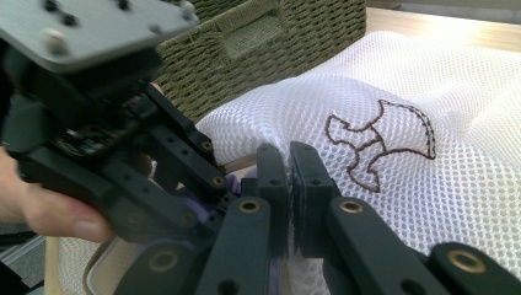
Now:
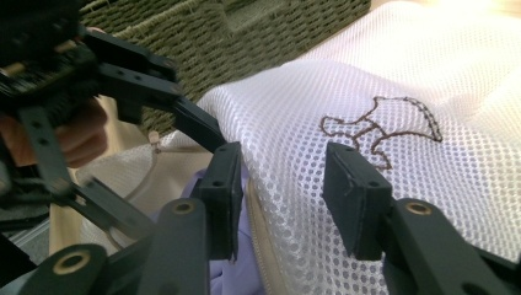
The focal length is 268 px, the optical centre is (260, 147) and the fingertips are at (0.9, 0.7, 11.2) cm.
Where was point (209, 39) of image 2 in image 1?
[208, 66]
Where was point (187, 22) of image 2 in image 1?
[187, 50]
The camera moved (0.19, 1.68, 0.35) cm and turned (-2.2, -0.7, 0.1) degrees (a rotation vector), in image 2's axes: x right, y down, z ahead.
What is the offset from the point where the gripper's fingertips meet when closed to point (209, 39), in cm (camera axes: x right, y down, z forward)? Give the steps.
Same point in image 1: (208, 66)
Lens distortion: small
With the camera's turn undone = (208, 66) rotated by (2.2, 0.7, -0.1) degrees = (211, 55)
Parallax in y = 55 − 39 = 16 px
Pixels from centre = 55 − 147 = -92 px
Depth = (focal length × move down − pixels from centre × move ahead) / parallax = (268 × 1.68 − (-92) × 0.35) / 16 = (450.24 − (-32.2)) / 16 = 482.44 / 16 = 30.2 cm
Right of the camera = (x − centre x) × depth / focal length = (209 − 260) × 30.2 / 268 = -5.7 cm
Down from the camera = (y − centre y) × depth / focal length = (39 − 147) × 30.2 / 268 = -12.2 cm
Offset = (right, down, depth) − fingertips = (-5.7, -12.2, 30.2) − (0.9, 0.7, 11.2) = (-6.6, -12.9, 19.0) cm
Between the fingers? no
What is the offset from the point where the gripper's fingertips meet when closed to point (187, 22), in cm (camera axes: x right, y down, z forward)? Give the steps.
Same point in image 1: (187, 50)
Lens distortion: small
With the camera's turn undone = (187, 50) rotated by (2.2, 0.7, -0.1) degrees = (189, 39)
Parallax in y = 39 − 22 = 17 px
Pixels from centre = 39 − 147 = -108 px
Depth = (focal length × move down − pixels from centre × move ahead) / parallax = (268 × 1.68 − (-108) × 0.35) / 17 = (450.24 − (-37.8)) / 17 = 488.04 / 17 = 28.7 cm
Right of the camera = (x − centre x) × depth / focal length = (187 − 260) × 28.7 / 268 = -7.8 cm
Down from the camera = (y − centre y) × depth / focal length = (22 − 147) × 28.7 / 268 = -13.4 cm
Offset = (right, down, depth) − fingertips = (-7.8, -13.4, 28.7) − (0.9, 0.7, 11.2) = (-8.7, -14.1, 17.5) cm
Between the fingers? no
